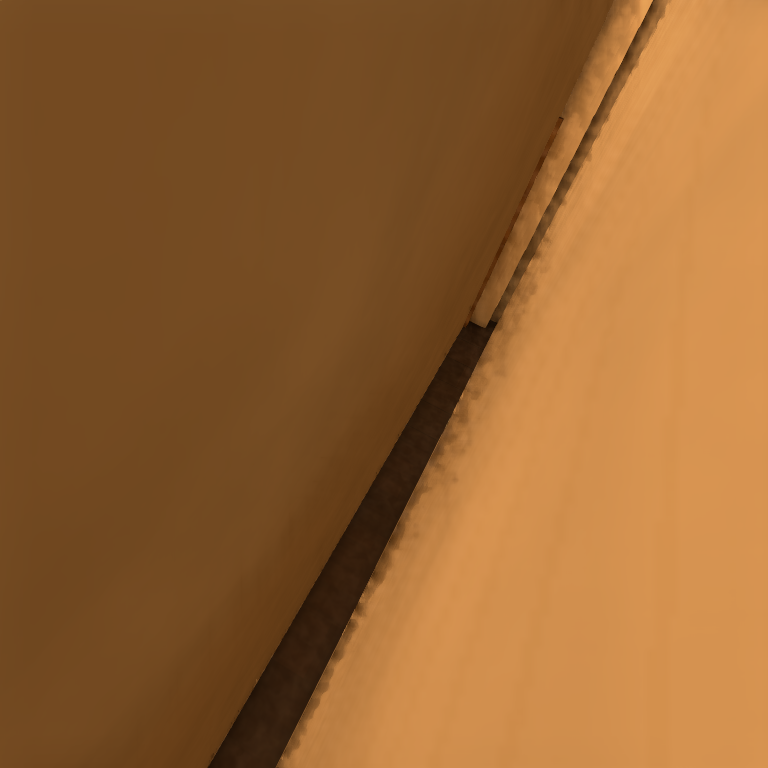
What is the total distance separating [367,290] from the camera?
0.498 metres

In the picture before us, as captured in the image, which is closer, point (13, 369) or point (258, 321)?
point (13, 369)

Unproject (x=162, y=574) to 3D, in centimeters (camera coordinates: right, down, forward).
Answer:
(-16.6, 14.3, 35.1)

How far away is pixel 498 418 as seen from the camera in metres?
0.364

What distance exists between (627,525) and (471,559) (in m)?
0.127

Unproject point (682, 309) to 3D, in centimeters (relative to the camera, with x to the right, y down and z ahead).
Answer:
(7.2, -1.8, 11.3)

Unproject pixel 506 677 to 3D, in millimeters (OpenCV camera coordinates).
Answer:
(28, 66, 105)

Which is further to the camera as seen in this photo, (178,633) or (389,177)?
(178,633)

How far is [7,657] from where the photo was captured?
0.224 m

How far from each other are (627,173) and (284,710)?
1.630 m

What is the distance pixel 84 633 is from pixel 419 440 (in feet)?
6.213

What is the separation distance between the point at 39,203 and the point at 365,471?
1350mm

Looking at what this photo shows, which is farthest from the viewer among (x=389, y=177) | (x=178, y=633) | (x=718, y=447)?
(x=178, y=633)

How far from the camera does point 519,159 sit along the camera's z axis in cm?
126.2

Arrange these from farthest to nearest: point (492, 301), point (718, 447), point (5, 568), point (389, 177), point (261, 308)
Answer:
1. point (492, 301)
2. point (389, 177)
3. point (261, 308)
4. point (5, 568)
5. point (718, 447)

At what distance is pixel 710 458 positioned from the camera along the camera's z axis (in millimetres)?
72

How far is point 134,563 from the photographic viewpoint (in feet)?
0.983

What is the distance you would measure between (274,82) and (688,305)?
189mm

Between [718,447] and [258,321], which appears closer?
[718,447]

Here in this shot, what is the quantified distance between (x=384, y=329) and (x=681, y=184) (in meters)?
0.515

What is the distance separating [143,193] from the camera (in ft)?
0.551

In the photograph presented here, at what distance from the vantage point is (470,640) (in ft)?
0.478

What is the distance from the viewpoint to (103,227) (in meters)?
0.159
